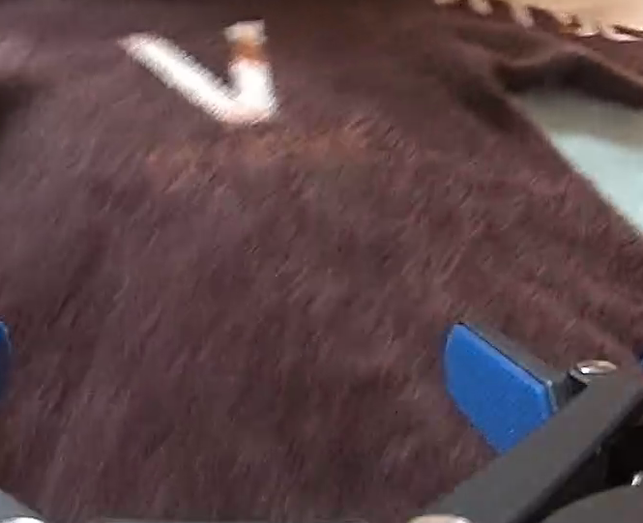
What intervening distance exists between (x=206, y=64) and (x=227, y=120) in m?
0.067

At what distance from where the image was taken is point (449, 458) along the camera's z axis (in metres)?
0.330

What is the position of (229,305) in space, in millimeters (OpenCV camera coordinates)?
(-45, 22, 356)

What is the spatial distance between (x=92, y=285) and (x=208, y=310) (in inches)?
2.32

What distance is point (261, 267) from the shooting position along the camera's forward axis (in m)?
0.378

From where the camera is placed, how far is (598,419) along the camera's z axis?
9.0cm

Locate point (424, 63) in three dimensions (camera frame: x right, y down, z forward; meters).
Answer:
(0.085, -0.155, 0.555)

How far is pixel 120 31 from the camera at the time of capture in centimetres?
50.4

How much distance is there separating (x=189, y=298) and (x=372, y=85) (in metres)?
0.247

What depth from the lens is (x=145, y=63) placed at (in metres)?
0.485

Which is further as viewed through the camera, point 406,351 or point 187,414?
point 406,351

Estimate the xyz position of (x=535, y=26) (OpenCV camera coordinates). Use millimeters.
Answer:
(222, -230, 682)

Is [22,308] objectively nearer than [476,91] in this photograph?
Yes

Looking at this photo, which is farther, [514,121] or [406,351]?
[514,121]

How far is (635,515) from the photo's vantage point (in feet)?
0.218

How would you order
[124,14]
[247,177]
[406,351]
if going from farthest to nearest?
[124,14] → [247,177] → [406,351]

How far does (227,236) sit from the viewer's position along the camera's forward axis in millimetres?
388

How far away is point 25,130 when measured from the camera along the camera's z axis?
15.91 inches

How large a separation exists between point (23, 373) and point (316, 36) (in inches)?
14.56

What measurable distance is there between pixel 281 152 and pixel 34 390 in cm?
22.1

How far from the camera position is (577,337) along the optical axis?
40.0cm

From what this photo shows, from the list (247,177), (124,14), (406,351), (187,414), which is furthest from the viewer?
(124,14)

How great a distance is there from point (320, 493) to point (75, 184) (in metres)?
0.217
